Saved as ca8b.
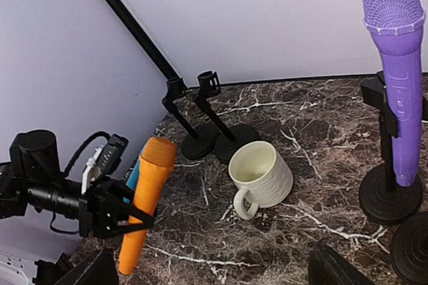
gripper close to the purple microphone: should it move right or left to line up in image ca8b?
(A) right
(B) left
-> (A)
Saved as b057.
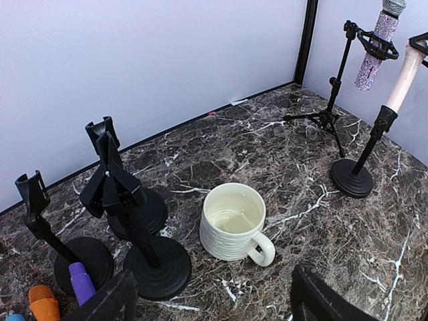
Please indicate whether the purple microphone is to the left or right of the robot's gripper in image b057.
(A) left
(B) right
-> (A)
